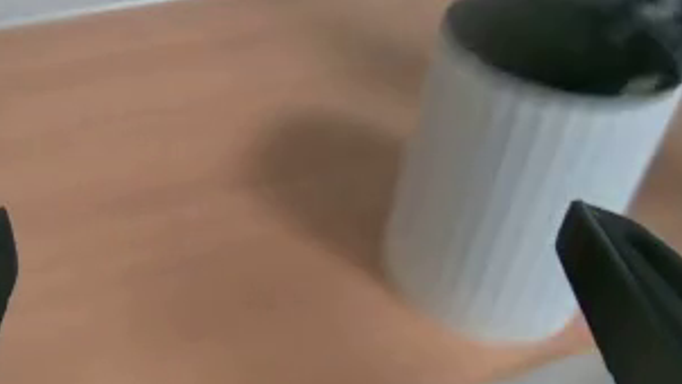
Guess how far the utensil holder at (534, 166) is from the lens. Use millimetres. 446 mm.
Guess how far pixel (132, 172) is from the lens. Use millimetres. 639 mm.
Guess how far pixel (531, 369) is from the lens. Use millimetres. 537 mm.
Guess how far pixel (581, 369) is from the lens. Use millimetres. 648 mm.
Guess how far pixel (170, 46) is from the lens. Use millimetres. 807 mm.
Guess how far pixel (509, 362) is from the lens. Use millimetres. 536 mm.
